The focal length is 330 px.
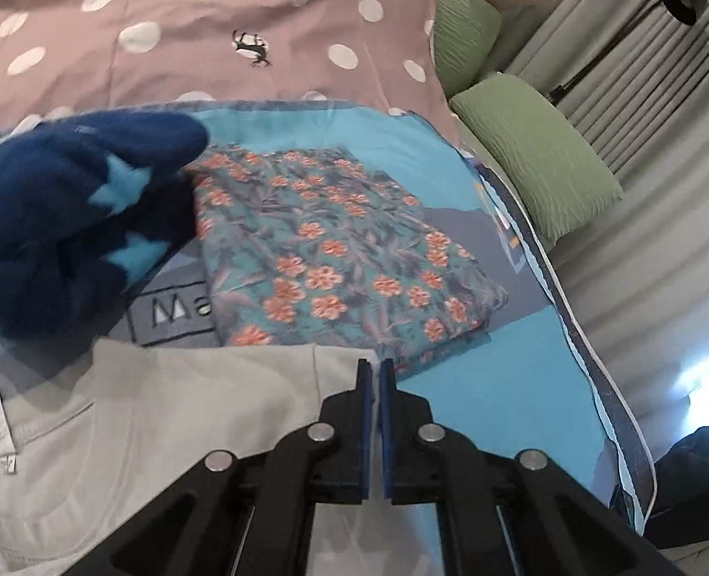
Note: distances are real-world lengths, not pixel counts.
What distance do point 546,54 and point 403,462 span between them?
1279mm

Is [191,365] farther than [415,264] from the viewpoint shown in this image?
No

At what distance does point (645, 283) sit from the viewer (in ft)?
2.430

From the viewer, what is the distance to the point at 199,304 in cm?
17.7

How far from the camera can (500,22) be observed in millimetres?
773

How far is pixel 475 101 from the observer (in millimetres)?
827

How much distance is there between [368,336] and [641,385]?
3.839 feet

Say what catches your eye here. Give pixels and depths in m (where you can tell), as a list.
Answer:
- light grey garment (159,426): 0.124 m
- folded floral cloth (341,260): 0.214 m
- pink polka-dot cover (213,25): 0.374 m
- navy star-print garment (63,223)

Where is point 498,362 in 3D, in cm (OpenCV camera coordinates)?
(12.3, 6.5, 26.1)

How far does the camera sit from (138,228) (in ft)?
0.542

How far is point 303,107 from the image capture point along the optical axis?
0.436m

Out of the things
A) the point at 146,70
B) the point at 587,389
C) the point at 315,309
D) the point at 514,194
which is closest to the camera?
the point at 315,309

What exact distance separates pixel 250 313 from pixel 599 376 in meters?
0.592

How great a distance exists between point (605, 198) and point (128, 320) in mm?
939

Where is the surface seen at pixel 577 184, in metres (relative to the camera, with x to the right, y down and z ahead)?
(0.555, -0.259, 0.658)

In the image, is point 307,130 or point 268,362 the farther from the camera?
point 307,130

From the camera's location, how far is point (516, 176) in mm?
740

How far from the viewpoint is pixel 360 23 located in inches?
21.74
